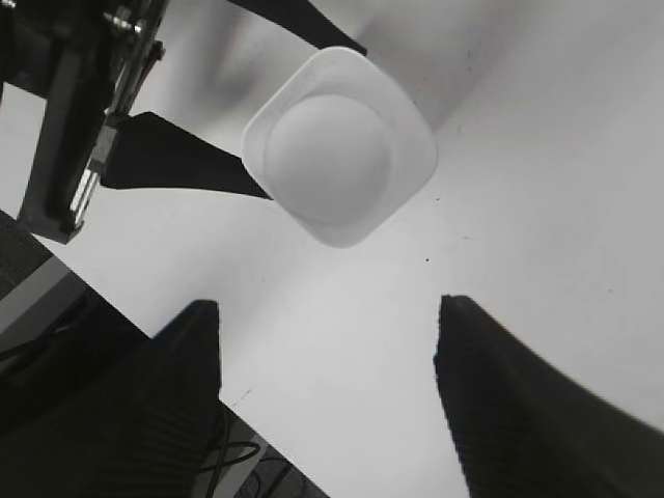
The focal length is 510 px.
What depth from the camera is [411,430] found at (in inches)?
11.69

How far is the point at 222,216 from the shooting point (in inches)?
11.07

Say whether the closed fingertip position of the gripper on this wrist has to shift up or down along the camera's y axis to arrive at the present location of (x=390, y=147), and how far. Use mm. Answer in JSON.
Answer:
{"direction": "up", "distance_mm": 48}

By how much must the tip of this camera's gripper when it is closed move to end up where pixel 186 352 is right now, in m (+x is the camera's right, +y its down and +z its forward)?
(-0.027, -0.002, -0.025)

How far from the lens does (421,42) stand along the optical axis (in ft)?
0.810

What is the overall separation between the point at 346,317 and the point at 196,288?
88mm

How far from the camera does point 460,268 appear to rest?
0.269m

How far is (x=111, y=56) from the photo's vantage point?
167mm

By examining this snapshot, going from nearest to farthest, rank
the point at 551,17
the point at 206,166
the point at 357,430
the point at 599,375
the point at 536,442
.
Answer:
the point at 536,442 → the point at 206,166 → the point at 551,17 → the point at 599,375 → the point at 357,430

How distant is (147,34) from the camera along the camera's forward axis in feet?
0.568

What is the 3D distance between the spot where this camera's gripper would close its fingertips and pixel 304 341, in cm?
17.8

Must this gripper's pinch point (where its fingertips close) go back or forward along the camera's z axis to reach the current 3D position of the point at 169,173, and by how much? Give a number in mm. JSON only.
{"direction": "forward", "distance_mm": 60}

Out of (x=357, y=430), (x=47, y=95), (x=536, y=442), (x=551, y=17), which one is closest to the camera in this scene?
(x=536, y=442)

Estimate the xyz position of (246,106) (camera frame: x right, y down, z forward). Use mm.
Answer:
(-46, -65, 266)

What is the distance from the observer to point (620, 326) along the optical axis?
0.869 ft

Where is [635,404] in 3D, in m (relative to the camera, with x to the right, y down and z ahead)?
(0.161, 0.093, 0.274)

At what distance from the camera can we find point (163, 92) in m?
0.270

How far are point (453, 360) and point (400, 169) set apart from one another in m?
0.056

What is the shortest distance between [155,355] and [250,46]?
0.669 feet

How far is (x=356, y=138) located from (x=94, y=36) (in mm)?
85

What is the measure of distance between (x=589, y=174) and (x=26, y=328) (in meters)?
0.665

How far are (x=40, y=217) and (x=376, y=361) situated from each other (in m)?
0.185

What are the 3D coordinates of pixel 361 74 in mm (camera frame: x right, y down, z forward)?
(8, -49, 160)

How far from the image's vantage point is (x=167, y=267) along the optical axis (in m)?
0.294

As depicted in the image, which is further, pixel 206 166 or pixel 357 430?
pixel 357 430

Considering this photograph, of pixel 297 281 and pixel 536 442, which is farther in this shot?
pixel 297 281
